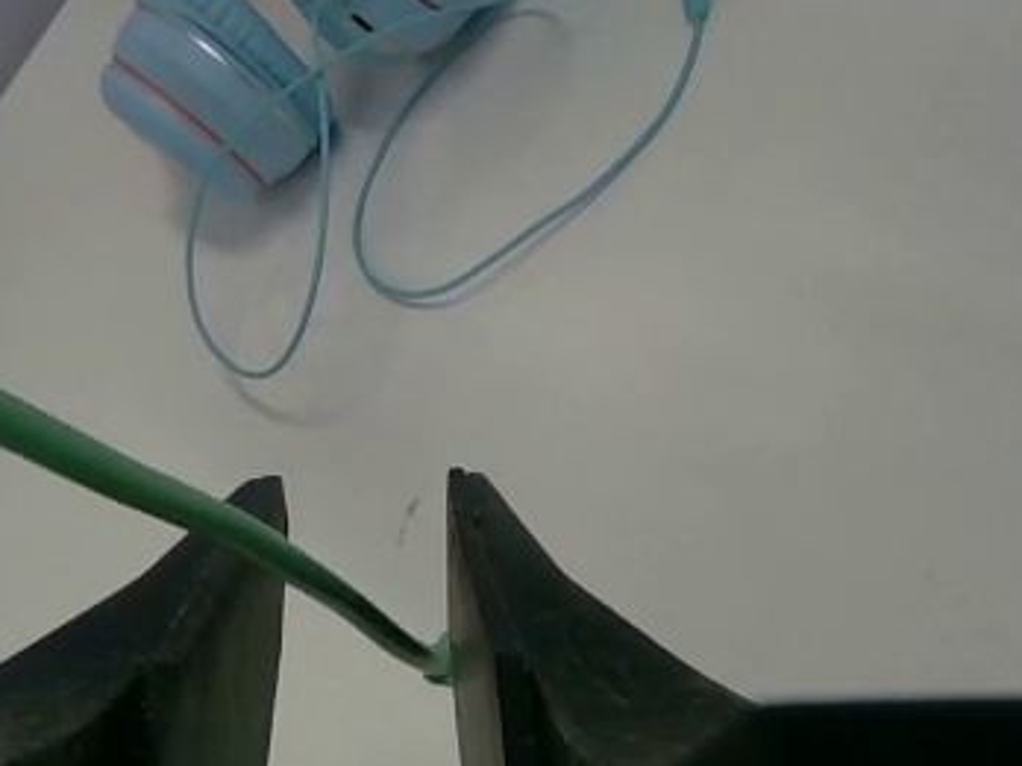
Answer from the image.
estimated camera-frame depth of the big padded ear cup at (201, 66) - 372 millimeters.
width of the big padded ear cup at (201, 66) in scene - 74 millimeters.
